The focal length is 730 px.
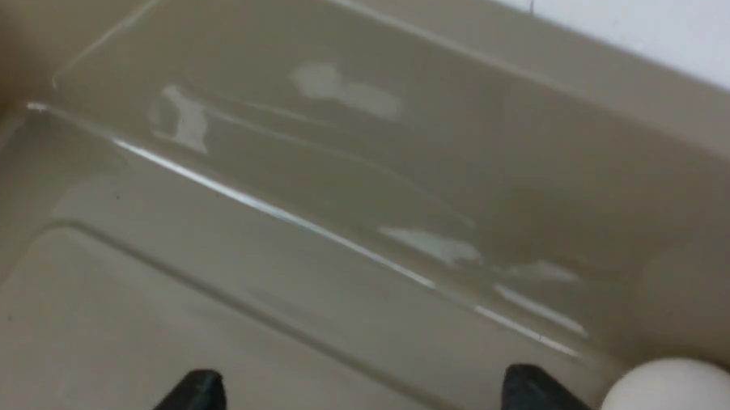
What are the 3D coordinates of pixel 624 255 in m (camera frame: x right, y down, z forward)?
(0.063, 0.012, 0.182)

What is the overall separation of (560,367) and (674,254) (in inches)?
2.08

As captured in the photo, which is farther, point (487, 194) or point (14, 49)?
point (14, 49)

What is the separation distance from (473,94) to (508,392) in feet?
0.23

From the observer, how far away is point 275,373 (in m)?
0.21

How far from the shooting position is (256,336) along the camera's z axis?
211 millimetres

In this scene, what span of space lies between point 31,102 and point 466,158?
0.494ft

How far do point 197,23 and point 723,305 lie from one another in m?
0.14

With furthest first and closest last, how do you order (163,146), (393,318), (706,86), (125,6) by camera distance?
(163,146), (393,318), (125,6), (706,86)

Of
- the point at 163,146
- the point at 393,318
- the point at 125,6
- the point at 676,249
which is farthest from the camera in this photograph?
the point at 163,146

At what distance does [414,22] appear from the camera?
149 mm

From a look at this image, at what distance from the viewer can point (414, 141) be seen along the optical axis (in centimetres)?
18.2

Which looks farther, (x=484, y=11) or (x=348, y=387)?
(x=348, y=387)

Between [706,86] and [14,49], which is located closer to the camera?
[706,86]

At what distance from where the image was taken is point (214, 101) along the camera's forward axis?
206 mm

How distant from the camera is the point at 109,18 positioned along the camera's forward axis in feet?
0.65

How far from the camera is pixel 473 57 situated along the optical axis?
0.15 m

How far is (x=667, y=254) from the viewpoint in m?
0.17

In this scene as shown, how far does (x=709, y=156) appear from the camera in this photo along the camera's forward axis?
0.467 feet

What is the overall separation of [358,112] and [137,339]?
0.308ft

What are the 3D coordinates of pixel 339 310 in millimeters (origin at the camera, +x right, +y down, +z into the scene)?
(-8, 31, 215)

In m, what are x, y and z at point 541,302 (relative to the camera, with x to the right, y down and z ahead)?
(0.051, 0.028, 0.214)

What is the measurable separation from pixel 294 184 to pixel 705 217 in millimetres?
112
